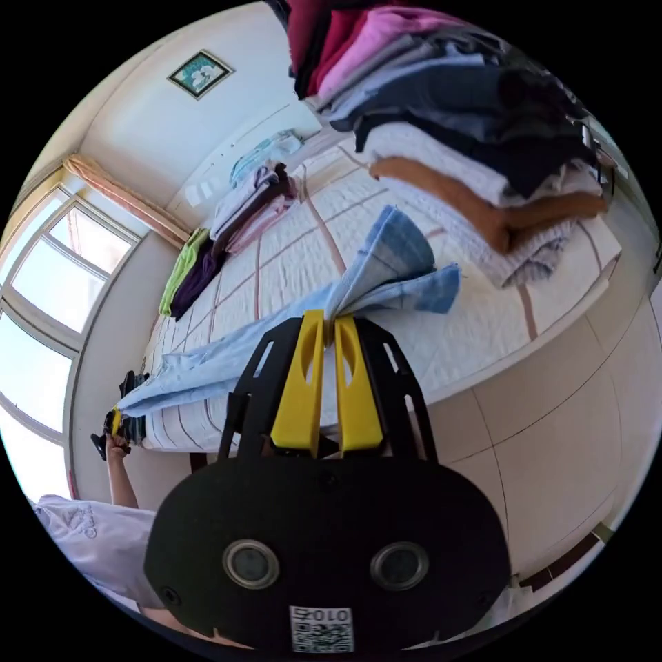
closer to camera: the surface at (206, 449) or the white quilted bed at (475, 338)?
The white quilted bed at (475, 338)

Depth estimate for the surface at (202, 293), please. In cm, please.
About 64.4 cm

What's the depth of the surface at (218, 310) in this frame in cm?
About 48.3 cm

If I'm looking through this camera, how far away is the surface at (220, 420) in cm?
About 35.0 cm

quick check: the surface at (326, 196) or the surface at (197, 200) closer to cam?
The surface at (326, 196)

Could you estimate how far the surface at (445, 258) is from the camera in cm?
About 20.4 cm

